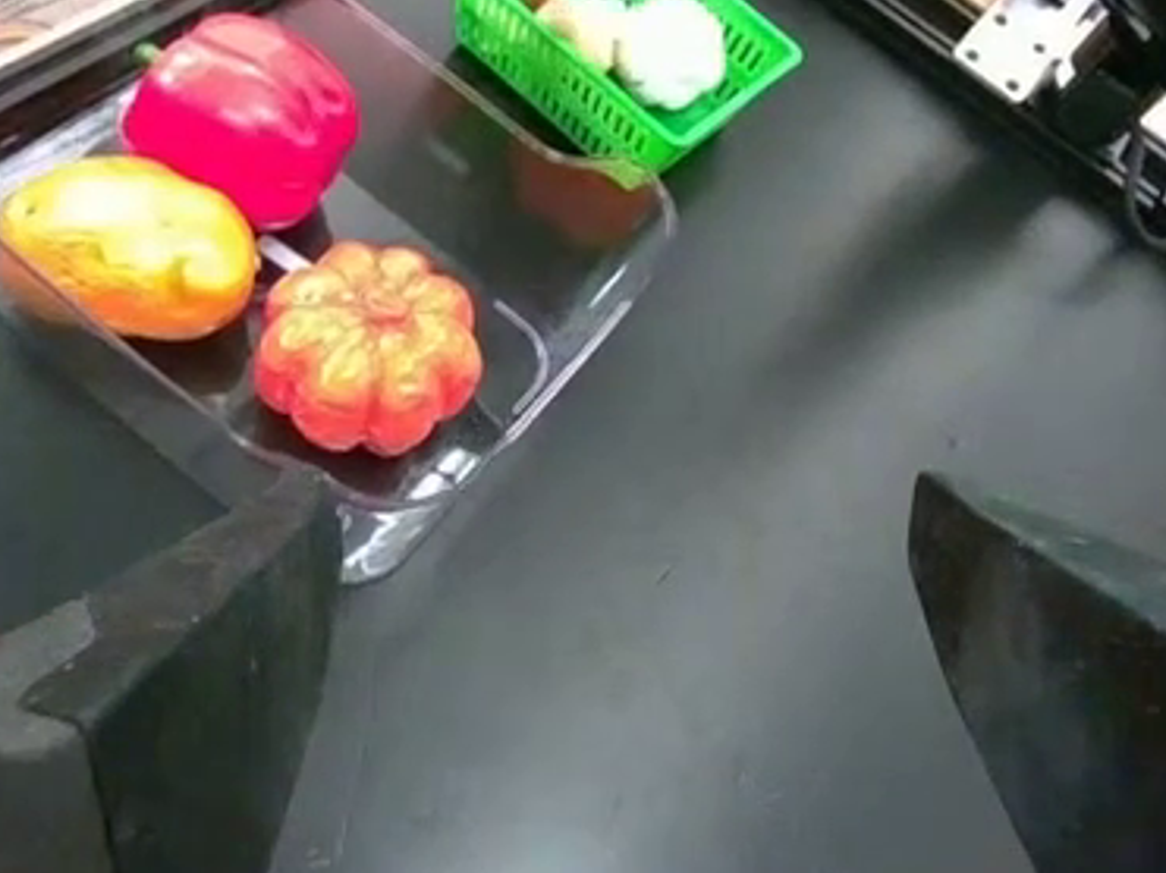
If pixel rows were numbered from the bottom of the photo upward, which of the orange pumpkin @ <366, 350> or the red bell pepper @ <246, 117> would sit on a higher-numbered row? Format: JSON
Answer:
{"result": "the red bell pepper"}
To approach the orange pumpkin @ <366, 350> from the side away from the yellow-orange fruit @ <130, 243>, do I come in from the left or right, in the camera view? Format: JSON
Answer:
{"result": "right"}
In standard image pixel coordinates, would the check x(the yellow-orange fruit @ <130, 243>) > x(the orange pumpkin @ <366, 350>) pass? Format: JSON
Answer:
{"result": "no"}
